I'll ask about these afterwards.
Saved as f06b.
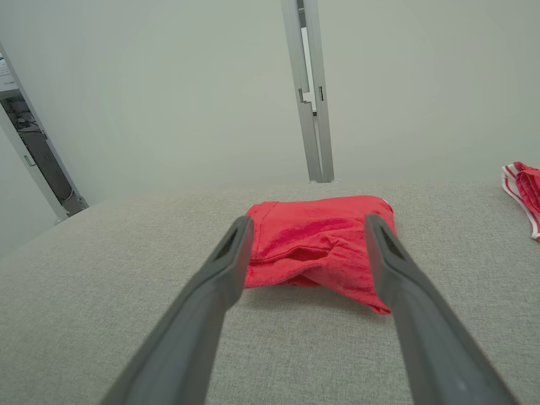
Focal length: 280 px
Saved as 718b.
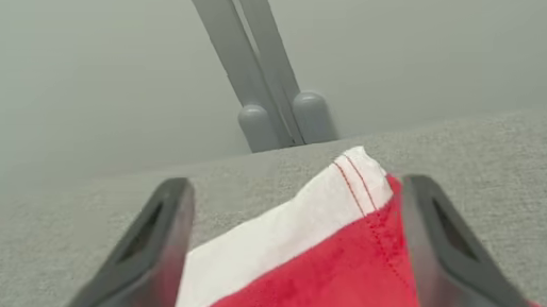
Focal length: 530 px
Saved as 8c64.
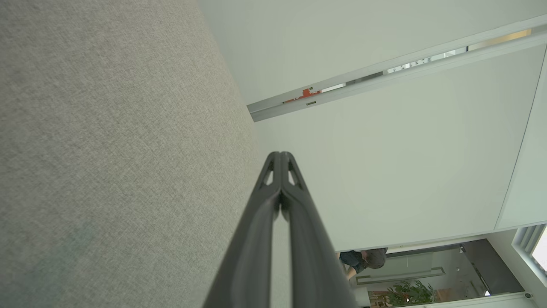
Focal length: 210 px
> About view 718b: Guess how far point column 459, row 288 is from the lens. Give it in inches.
3.1 inches
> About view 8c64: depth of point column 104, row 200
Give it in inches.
5.8 inches
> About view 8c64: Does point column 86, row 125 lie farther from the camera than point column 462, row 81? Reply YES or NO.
NO
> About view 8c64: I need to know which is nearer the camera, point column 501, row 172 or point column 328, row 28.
point column 328, row 28
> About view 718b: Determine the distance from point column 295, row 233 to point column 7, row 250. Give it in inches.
8.0 inches
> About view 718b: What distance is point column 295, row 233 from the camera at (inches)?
8.0 inches
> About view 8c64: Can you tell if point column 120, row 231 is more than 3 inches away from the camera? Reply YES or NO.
YES
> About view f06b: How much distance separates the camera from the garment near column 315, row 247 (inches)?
9.4 inches
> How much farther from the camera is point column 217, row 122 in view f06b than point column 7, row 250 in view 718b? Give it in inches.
21.0 inches
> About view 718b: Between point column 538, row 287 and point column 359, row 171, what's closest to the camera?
point column 538, row 287
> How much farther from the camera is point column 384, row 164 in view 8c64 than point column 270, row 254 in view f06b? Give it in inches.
23.8 inches
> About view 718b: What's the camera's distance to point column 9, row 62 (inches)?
25.7 inches
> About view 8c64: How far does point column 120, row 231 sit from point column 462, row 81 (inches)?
36.6 inches
